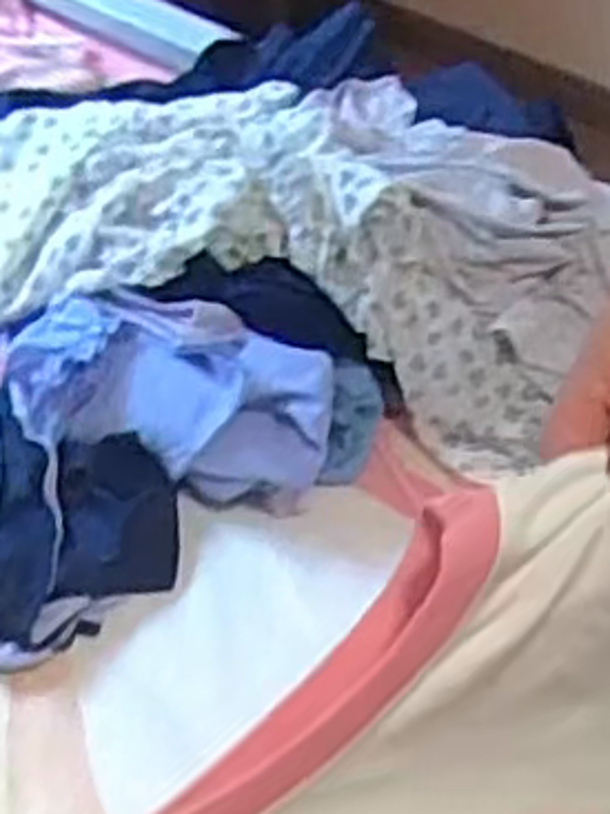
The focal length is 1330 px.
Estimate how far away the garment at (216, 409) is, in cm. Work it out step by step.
Edges: (15, 335), (366, 460)
Physical span ≈ 32.3 cm
Span in pixels = √((366 − 15)² + (460 − 335)²) = 373 px
Distance = focal length × physical span / span in pixels = 1330 × 32.3 / 373 = 115.2 cm
